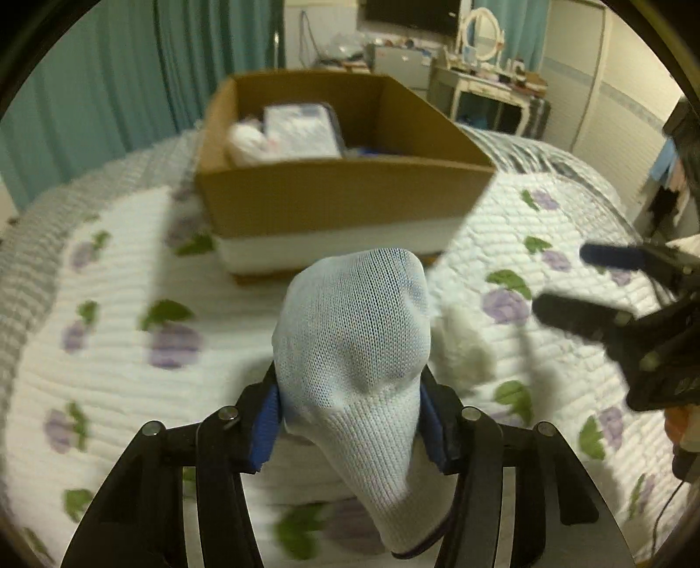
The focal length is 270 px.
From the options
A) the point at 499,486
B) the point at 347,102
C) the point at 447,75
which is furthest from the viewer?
the point at 447,75

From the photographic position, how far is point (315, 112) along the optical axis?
218 mm

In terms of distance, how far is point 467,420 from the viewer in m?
0.072

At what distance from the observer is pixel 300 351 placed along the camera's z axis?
9.2 cm

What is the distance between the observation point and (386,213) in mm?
139

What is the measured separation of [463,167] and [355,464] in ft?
0.468

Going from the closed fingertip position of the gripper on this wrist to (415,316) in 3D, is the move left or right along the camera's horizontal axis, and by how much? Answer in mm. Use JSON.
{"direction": "right", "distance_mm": 23}

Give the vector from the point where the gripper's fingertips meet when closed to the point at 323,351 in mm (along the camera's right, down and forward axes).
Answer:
(-8, -15, -41)

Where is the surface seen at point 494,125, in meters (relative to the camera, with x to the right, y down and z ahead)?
(1.281, -1.474, 1.772)

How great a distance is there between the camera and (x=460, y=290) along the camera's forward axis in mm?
202

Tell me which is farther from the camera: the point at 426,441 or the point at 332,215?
the point at 332,215

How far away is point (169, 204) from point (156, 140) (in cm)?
166.6

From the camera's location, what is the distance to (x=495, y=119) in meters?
1.725

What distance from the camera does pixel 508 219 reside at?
25.2cm

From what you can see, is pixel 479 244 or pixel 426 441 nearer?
pixel 426 441

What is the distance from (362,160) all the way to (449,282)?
0.133m

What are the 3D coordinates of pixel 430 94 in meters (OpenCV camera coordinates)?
(0.604, -1.474, 1.526)

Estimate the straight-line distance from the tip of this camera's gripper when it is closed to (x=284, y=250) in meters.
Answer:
0.073

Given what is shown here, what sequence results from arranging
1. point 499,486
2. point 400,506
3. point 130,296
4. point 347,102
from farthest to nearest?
point 347,102, point 130,296, point 400,506, point 499,486

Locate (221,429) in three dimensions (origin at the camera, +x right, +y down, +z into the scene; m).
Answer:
(-0.039, 0.041, 0.068)

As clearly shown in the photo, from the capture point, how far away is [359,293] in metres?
0.092

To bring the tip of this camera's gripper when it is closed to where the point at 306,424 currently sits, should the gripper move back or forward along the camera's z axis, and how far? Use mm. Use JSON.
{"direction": "back", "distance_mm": 38}

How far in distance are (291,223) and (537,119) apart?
8.078 feet

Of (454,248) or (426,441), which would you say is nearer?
(426,441)

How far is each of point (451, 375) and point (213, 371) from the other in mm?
152

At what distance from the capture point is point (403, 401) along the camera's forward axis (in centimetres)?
8.4

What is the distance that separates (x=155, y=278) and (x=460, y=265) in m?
0.257
